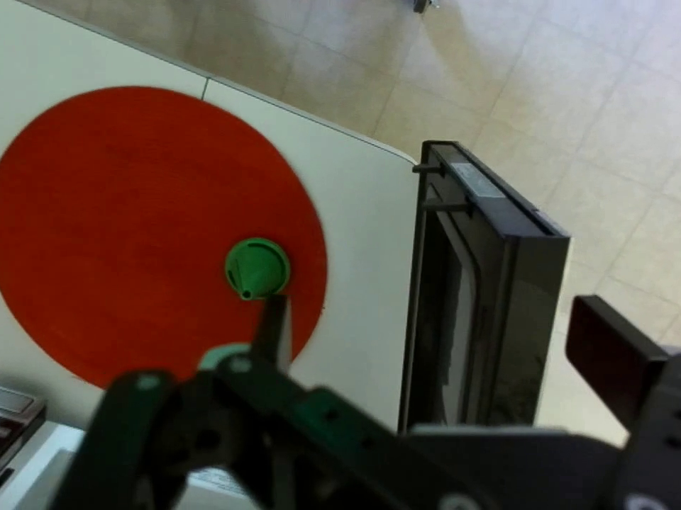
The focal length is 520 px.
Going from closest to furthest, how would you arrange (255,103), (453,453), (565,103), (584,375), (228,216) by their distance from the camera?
(453,453), (584,375), (255,103), (228,216), (565,103)

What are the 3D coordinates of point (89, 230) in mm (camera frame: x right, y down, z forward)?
(-270, -26, 556)

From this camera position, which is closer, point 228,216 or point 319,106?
point 228,216

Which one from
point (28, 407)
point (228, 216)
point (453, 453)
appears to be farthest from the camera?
point (28, 407)

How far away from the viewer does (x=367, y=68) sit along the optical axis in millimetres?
1179

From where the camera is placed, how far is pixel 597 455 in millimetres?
91

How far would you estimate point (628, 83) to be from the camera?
1.162 m

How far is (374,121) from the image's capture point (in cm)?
121.7

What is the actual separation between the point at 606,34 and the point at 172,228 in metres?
1.049

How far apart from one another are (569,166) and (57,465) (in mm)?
1164

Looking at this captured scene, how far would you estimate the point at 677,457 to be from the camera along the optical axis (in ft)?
0.267

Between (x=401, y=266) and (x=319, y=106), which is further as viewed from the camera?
(x=319, y=106)

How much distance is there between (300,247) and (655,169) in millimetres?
1046

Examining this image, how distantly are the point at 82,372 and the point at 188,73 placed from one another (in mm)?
375

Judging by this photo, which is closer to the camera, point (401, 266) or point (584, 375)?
point (584, 375)

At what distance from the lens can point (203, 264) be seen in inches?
22.18

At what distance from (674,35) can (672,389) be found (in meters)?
1.310

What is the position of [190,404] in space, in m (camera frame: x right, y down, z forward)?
(-0.032, 0.032, 0.111)

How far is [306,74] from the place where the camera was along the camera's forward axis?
3.903 feet

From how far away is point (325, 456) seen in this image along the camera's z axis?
8.3cm

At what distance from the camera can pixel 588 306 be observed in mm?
151

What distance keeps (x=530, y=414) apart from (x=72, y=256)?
501mm

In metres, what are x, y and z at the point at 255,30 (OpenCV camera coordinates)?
(-0.192, -0.504, 1.165)
